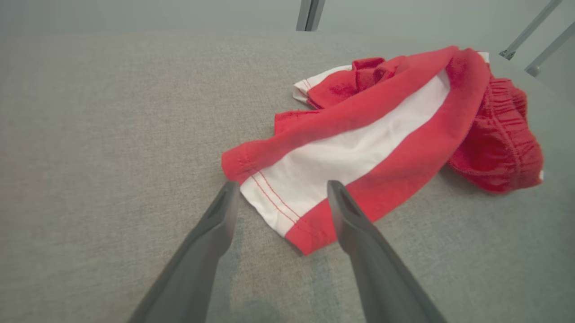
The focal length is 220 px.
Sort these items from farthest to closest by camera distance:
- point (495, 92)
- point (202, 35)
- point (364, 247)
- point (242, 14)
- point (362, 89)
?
point (242, 14), point (202, 35), point (362, 89), point (495, 92), point (364, 247)

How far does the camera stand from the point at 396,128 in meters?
0.157

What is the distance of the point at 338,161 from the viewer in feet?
0.458

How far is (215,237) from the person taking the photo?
76 mm

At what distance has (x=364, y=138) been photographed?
0.149 metres

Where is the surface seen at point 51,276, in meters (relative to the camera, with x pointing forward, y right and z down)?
(0.104, -0.120, 0.053)

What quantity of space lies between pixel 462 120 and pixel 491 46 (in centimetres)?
114.0

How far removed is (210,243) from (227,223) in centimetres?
1.3

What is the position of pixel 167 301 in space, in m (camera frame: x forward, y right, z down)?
(0.054, -0.031, 0.033)

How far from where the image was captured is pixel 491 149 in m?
0.154

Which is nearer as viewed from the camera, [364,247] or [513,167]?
[364,247]

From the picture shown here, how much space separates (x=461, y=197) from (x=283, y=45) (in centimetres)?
26.0

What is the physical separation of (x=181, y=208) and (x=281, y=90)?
0.144 meters

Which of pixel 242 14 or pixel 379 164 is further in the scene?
pixel 242 14

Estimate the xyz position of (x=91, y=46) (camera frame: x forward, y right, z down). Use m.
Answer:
(0.220, -0.208, -0.132)

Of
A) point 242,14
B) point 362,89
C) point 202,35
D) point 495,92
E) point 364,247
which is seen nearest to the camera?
point 364,247

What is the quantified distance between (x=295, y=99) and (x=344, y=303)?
171mm

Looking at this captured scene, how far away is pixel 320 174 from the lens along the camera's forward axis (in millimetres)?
142

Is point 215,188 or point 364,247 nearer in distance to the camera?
point 364,247

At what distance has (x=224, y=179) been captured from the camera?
0.150m

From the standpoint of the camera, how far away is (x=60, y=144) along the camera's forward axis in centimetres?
14.4

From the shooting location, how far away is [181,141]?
0.530 feet

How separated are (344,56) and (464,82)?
16.0cm
